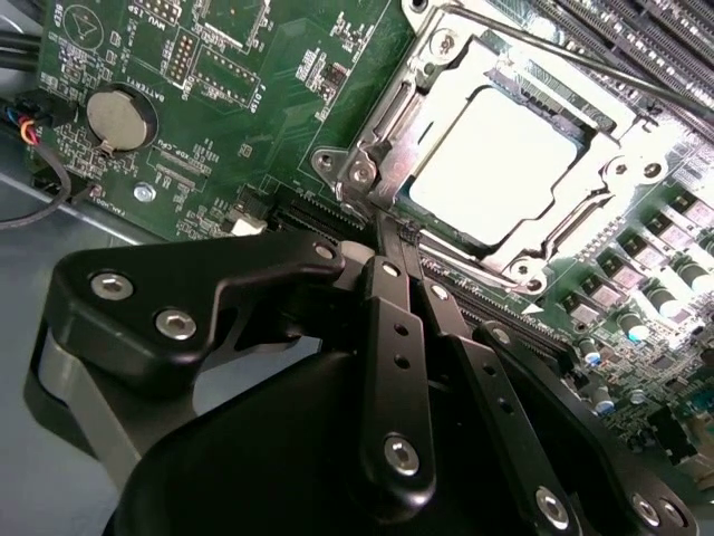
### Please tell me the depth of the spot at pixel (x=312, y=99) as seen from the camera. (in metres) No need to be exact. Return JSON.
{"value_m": 0.14}

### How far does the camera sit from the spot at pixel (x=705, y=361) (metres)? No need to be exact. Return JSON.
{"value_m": 0.18}

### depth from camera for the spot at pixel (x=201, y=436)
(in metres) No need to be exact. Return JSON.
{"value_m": 0.06}

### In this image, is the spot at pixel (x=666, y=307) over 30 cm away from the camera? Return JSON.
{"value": false}

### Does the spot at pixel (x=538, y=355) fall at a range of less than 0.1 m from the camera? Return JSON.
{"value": false}

